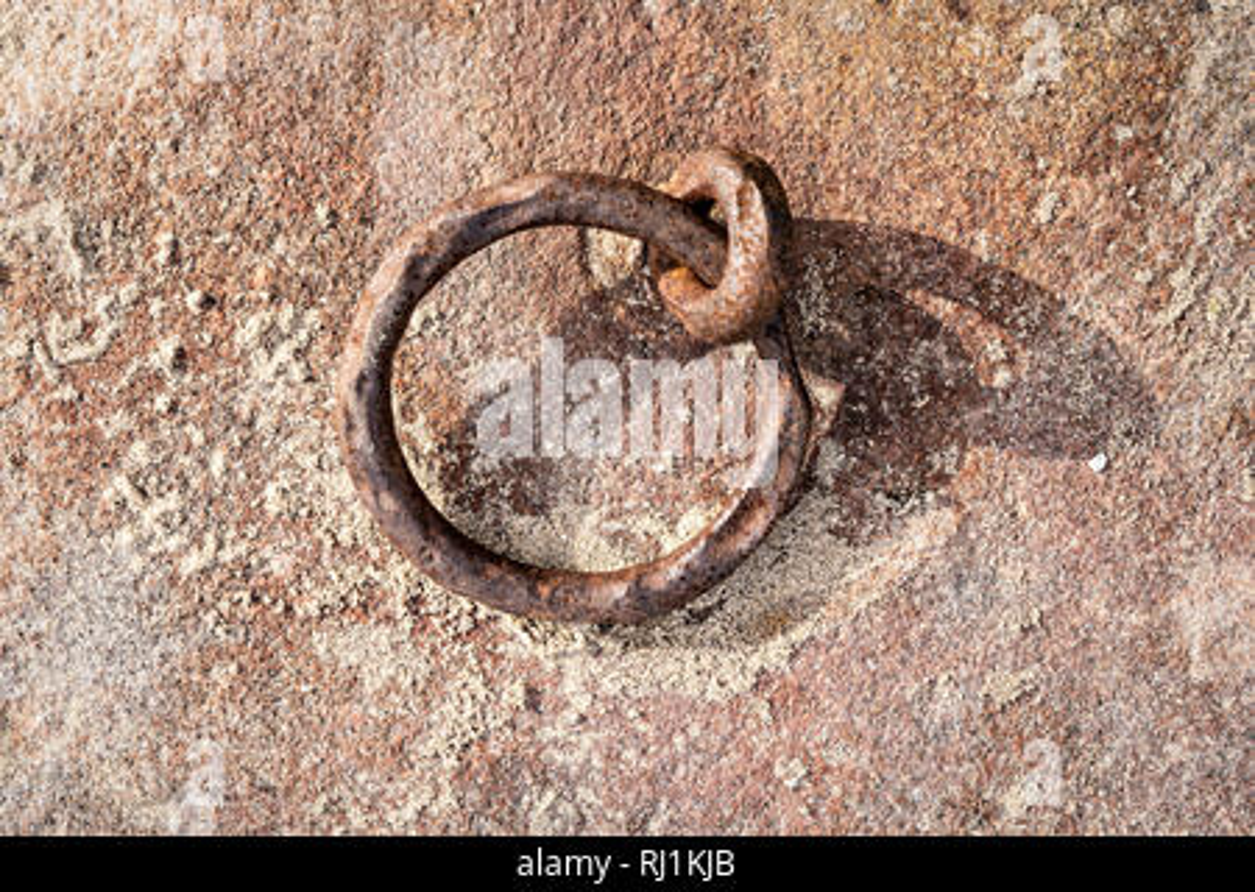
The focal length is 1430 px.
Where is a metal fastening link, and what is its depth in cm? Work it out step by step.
Position in the image: (679, 291)
Edge pixels: (405, 553), (779, 185)
Apparent span = √((779 − 405)² + (553 − 185)²) = 525 px
Physical span ≈ 13.5 cm
Depth = focal length × physical span / apparent span = 1430 × 13.5 / 525 = 36.8 cm
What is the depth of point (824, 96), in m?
0.399
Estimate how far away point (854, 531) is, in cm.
40.4
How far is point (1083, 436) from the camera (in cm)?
40.4
